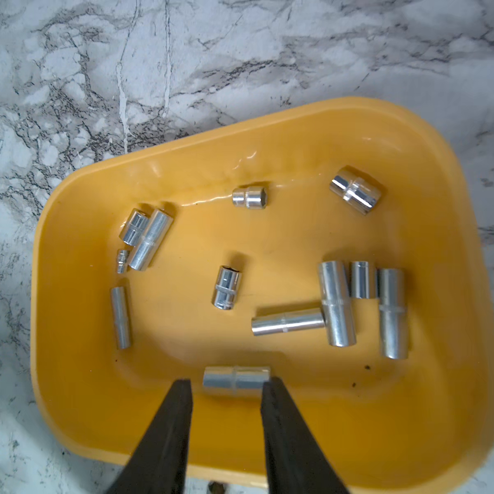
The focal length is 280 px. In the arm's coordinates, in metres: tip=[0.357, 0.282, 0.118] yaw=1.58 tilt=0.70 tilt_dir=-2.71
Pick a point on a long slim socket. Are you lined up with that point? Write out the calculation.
Long slim socket: at (336, 304)
Going straight down, the gripper lands at: (278, 344)
Offset right in the image: about 0.039 m
Offset up in the image: about 0.028 m
Image right, in the arm's axes = (cos(yaw), sin(yaw)) = (cos(1.58), sin(1.58)) = (-0.009, 1.000)
Image up, in the arm's axes = (-sin(yaw), cos(yaw)) = (-1.000, -0.009)
Move = offset right * image right + offset up * image up = 0.039 * (-0.009, 1.000) + 0.028 * (-1.000, -0.009) = (-0.028, 0.039) m
Goal = tip + move = (0.357, 0.282) + (-0.028, 0.039) = (0.329, 0.321) m
Distance to move = sqrt((-0.028)^2 + 0.039^2) = 0.048 m
Lined up (within 0.02 m)? 0.048 >= 0.02, so no
